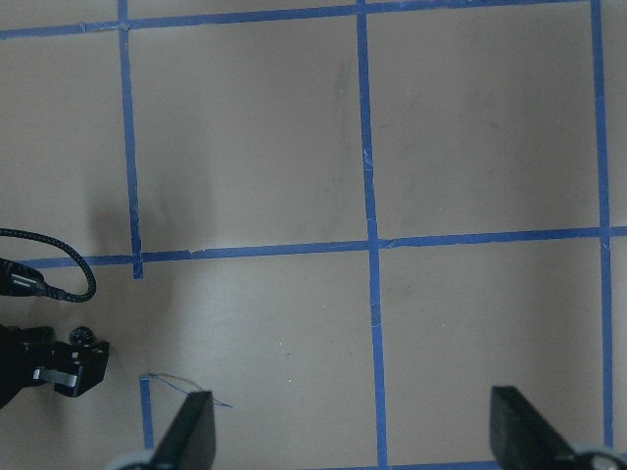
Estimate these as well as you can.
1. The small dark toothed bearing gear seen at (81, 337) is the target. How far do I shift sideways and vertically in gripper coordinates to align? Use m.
0.257 to the left, 0.084 down
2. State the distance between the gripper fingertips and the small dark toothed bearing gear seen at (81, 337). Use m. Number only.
0.409
